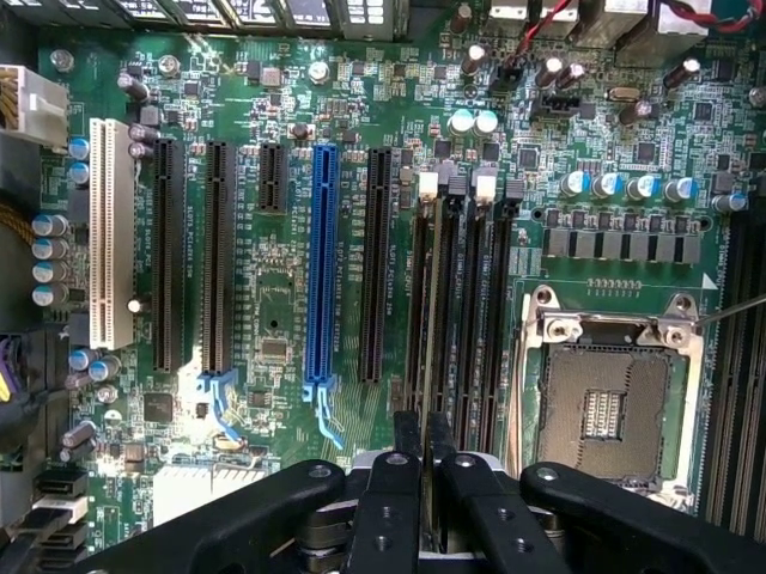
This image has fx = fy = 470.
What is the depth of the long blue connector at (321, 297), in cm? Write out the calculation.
Real size ≈ 9.2 cm
Endpoints: (318, 387), (327, 144)
Apparent size = √((327 - 318)² + (387 - 144)²) = 243 px
Distance = focal length · real size / apparent size = 470 · 9.2 / 243 = 17.8 cm
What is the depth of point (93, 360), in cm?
18.6
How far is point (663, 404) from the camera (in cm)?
19.0
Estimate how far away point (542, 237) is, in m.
0.18
